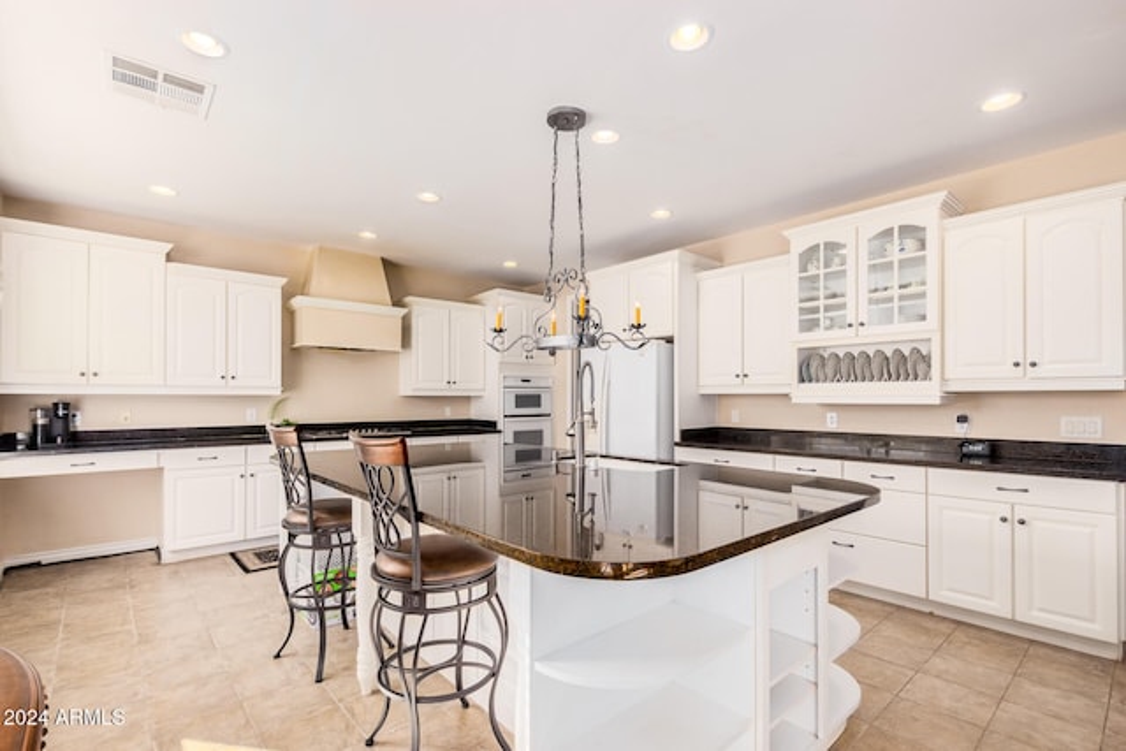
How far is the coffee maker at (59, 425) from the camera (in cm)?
397.3
